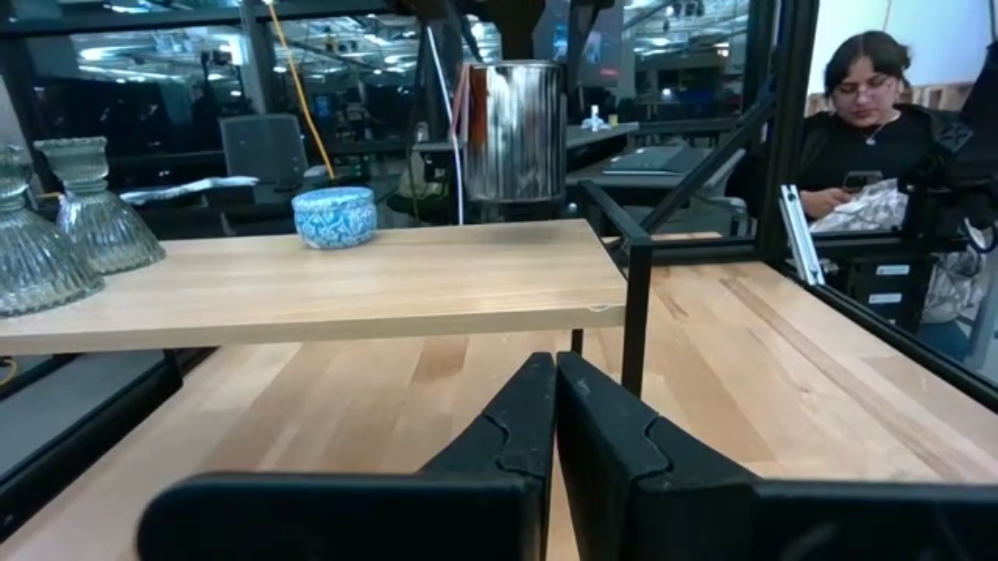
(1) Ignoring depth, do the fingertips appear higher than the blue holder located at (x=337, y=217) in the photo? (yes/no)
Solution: No.
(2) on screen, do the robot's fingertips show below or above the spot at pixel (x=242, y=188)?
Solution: The robot's fingertips appear below the spot at pixel (x=242, y=188) in the frame.
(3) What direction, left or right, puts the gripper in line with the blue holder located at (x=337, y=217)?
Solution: I'd say left.
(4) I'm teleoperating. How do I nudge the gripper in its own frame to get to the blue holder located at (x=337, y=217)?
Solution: Go 135mm left, 25mm down and 275mm forward.
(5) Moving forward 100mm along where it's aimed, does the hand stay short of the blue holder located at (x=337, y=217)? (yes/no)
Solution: Yes
